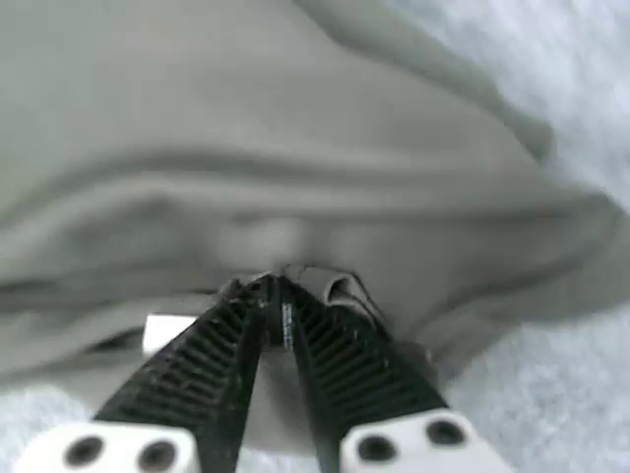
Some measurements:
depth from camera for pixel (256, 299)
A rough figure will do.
0.12 m
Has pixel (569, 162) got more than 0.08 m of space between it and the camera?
yes
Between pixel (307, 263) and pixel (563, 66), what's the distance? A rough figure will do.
0.08 m
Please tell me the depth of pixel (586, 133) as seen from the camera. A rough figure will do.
0.11 m
